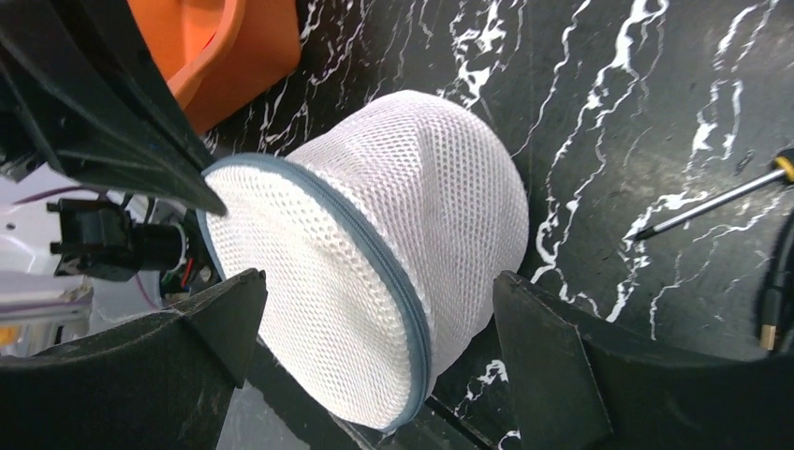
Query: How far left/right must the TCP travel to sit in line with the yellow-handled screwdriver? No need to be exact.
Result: I need to move sideways to line up with the yellow-handled screwdriver, and the move is 19 cm to the right.
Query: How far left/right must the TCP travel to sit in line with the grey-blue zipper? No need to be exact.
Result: I need to move sideways to line up with the grey-blue zipper, and the move is 2 cm to the left.
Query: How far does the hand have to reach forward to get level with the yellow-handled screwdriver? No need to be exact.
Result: Counting only the direction the gripper points, the yellow-handled screwdriver is ahead of the jaw tips by 7 cm.
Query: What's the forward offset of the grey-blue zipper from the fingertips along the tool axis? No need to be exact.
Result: The approach-axis offset between the TCP and the grey-blue zipper is 3 cm.
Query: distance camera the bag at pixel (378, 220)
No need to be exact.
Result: The camera is separated from the bag by 16 cm.
